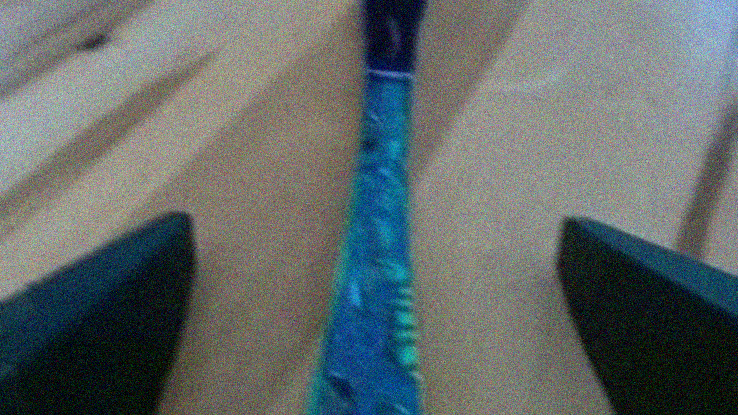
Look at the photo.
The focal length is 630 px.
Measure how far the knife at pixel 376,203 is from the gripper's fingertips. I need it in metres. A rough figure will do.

Roughly 0.01 m.

